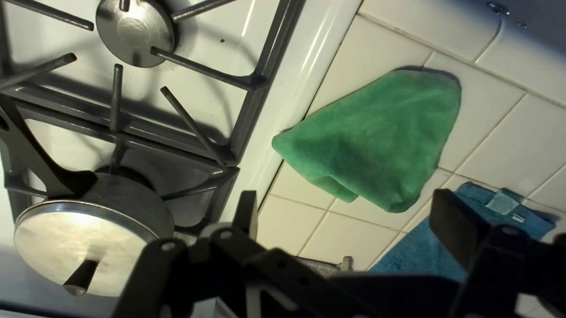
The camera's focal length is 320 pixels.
true width of the green towel at (362, 148) (centimeters) = 16.9
point-to-point distance the lid at (79, 241)–the green towel at (362, 148) (centimeters) = 30.5
range to the lid at (79, 241) (centimeters) = 32.5
